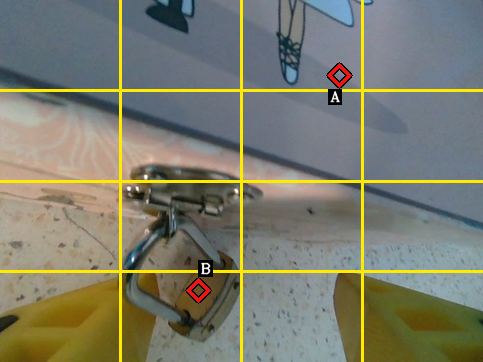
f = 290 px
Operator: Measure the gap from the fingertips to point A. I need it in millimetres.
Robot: 67
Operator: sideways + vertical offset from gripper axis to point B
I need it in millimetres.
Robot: left 16; down 8
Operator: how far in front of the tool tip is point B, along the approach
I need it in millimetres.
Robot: 6
